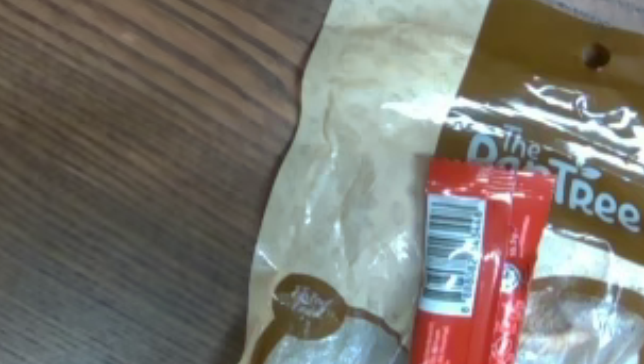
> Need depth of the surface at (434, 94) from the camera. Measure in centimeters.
About 20.4 centimeters
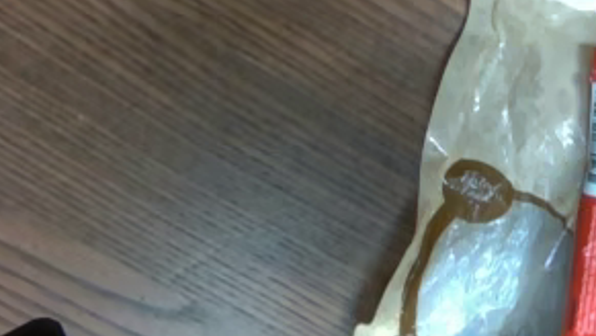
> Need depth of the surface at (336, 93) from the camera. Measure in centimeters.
About 22.5 centimeters
